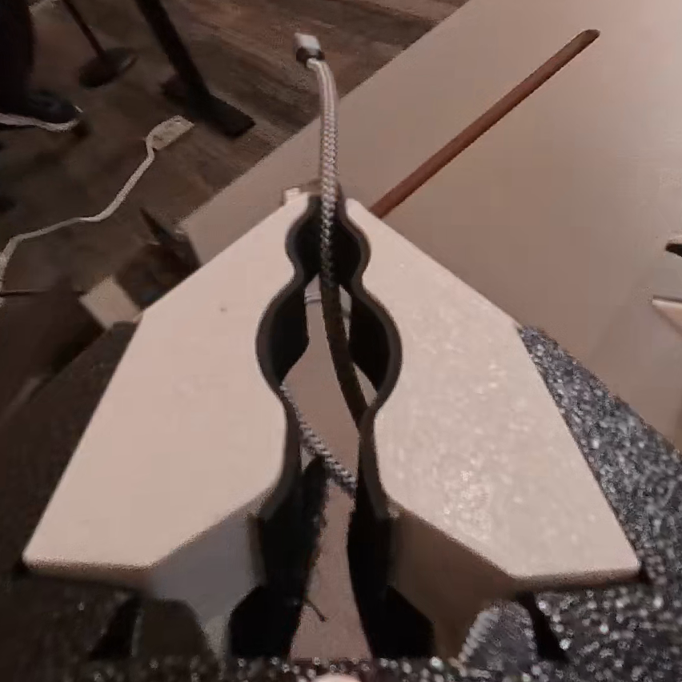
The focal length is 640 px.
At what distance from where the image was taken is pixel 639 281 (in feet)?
1.464

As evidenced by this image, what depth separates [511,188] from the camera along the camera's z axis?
1.738ft

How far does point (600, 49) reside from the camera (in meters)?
0.592

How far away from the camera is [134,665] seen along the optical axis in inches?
2.22

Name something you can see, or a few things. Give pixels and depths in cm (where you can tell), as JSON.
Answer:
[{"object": "grey table", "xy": [608, 46], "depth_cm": 59.0}, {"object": "grey-and-black braided usb-c cable", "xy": [329, 149]}]

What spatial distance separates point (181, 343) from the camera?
9.3 centimetres

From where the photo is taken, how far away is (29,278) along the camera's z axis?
1876 millimetres
